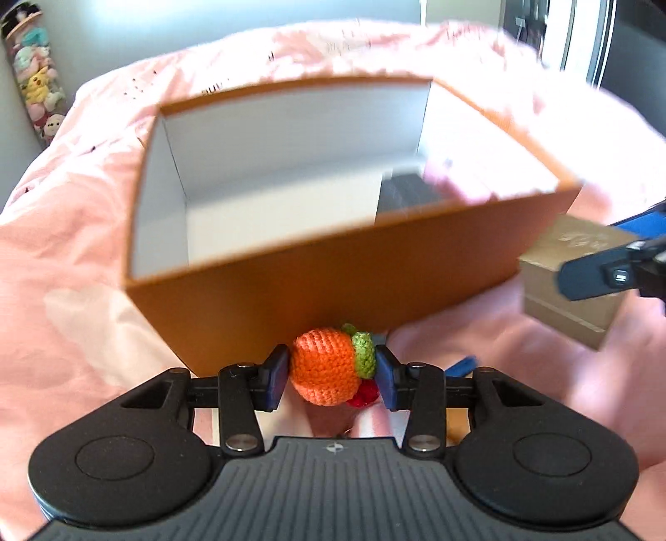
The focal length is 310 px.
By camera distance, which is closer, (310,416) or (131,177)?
(310,416)

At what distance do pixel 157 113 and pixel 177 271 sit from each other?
20.1 centimetres

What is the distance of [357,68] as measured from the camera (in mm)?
535

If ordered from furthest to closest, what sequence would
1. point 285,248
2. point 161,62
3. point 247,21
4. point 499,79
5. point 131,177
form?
point 247,21, point 161,62, point 499,79, point 131,177, point 285,248

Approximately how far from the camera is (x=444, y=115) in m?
0.301

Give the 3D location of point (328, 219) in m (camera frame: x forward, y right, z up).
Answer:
(0.299, -0.006, 0.057)

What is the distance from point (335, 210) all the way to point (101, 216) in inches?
9.73

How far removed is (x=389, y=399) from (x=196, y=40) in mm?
2039

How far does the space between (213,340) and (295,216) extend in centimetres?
17.4

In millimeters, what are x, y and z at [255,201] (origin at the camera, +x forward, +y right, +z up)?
(310, -82, 80)

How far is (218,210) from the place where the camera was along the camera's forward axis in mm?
301

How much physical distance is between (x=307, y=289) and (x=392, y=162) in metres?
0.273

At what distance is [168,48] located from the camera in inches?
49.49

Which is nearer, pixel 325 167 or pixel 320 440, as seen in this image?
pixel 320 440

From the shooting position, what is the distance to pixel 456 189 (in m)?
0.238

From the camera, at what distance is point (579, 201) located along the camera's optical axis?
0.920 feet

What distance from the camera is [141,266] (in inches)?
5.22

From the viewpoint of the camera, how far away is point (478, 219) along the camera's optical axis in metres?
0.156

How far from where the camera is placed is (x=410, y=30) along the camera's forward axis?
0.857m

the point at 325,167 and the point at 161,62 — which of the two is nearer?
the point at 325,167

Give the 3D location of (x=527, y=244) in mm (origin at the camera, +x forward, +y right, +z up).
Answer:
(212, 153, 26)

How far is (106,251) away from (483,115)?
380 mm

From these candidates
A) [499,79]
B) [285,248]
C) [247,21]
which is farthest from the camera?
[247,21]
